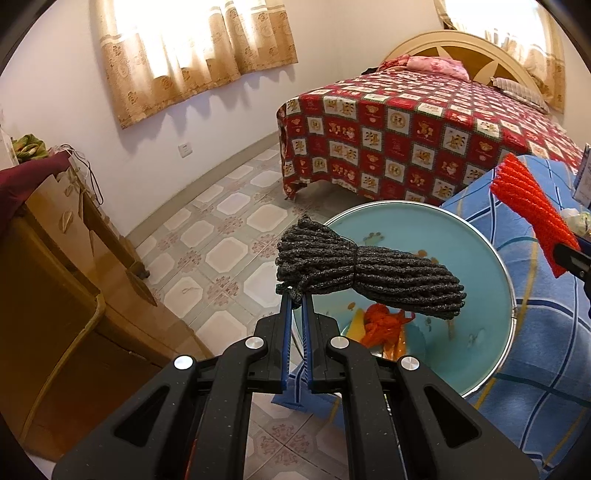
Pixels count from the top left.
The difference in camera distance, the surface at (191, 178) minus the surface at (255, 216), is 0.21 m.
The surface at (393, 350) lies at roughly 0.30 m from the camera.
From where the picture was taken, the surface at (189, 253) is about 1.14 m away.
Checking the surface at (170, 226) against the surface at (351, 299), the farther from the camera turns out to be the surface at (170, 226).
The camera's distance to the surface at (198, 105) comes out to 1.23 m.
